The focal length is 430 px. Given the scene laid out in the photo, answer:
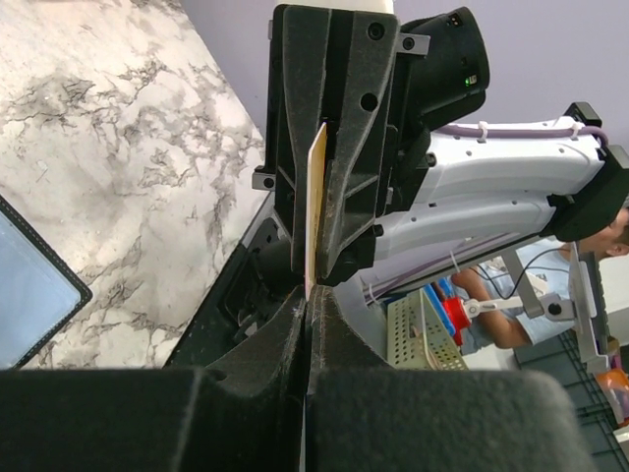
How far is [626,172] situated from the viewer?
14.67 inches

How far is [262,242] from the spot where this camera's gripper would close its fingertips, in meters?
0.389

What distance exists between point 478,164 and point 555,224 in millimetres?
152

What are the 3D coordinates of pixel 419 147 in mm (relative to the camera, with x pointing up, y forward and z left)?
(68, 330, -82)

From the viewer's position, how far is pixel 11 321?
23.6cm

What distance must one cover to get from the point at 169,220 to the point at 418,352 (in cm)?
51.4

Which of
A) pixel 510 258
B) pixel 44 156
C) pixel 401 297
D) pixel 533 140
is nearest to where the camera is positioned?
pixel 44 156

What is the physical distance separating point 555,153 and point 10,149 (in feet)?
1.399

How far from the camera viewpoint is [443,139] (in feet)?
1.178

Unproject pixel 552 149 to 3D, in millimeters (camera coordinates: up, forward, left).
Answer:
(78, 375, -215)

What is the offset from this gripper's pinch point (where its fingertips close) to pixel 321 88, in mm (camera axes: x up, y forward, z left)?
(86, 40, -5)

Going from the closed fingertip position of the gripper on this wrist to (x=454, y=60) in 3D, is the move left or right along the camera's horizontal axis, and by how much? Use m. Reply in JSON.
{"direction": "right", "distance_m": 0.091}

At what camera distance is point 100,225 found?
0.329 meters

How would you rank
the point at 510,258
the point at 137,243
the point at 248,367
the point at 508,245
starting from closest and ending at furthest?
1. the point at 248,367
2. the point at 137,243
3. the point at 508,245
4. the point at 510,258

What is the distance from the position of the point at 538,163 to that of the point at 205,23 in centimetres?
52.5

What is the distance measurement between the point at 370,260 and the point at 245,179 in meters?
0.229

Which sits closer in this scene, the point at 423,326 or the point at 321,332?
the point at 321,332

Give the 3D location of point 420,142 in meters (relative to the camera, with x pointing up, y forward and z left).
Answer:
(0.072, 0.326, -0.082)

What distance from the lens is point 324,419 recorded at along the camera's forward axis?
3.1 centimetres

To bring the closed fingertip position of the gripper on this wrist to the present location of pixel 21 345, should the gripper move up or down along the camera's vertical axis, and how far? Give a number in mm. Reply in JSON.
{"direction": "down", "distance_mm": 39}

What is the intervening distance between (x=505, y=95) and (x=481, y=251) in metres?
0.262

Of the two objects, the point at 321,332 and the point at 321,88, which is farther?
the point at 321,88

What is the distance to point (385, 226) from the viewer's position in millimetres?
425

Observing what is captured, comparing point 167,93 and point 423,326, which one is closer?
point 167,93

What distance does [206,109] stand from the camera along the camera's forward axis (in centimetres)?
56.1

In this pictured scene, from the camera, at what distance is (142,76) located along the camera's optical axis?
0.459 m

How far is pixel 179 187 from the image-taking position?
0.438 metres
